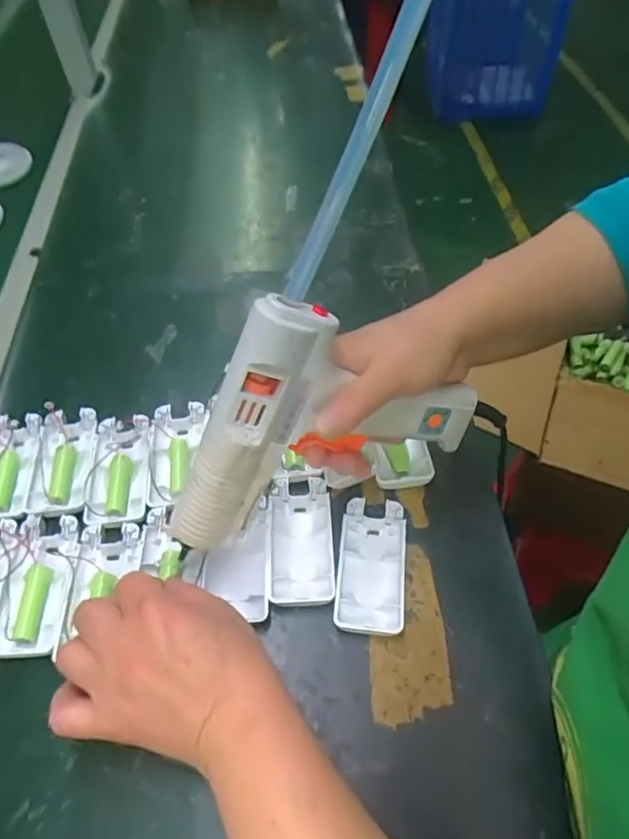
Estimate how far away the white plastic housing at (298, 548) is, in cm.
40.6
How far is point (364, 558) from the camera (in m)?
0.389
